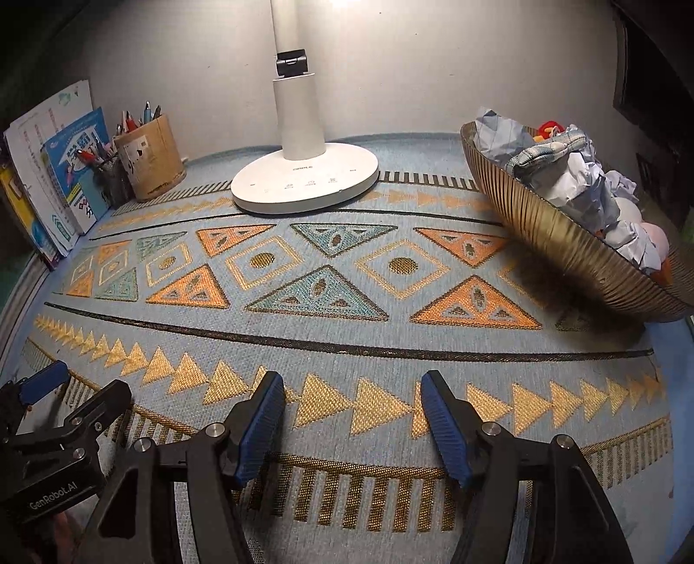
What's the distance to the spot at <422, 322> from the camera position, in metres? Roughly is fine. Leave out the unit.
0.15
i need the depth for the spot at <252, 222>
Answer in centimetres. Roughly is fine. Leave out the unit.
22
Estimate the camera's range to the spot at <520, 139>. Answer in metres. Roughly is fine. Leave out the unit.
0.16
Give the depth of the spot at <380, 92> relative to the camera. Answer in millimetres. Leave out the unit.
252
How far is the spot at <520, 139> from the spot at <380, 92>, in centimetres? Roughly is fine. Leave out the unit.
19
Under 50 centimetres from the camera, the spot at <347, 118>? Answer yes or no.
Yes.
